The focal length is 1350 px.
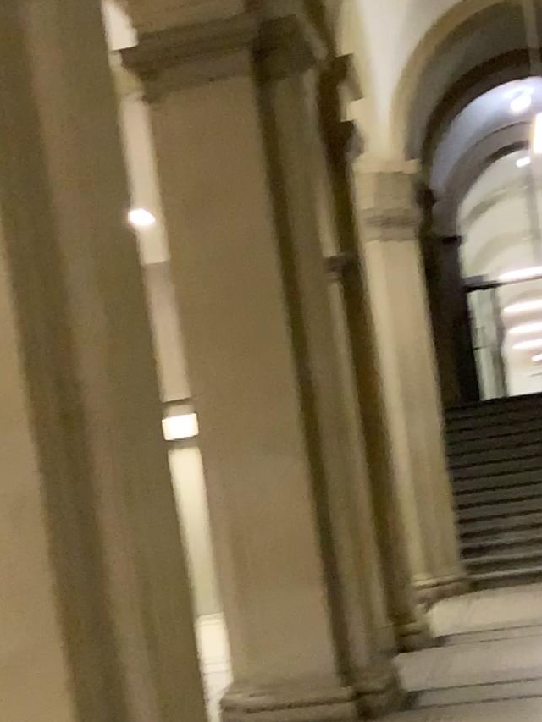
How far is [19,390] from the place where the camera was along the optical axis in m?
3.85

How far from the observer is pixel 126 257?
4.17m

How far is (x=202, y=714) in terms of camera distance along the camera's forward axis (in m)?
4.32

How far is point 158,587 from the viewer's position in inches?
161

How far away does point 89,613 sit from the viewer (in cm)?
390

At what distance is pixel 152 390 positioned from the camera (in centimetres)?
428
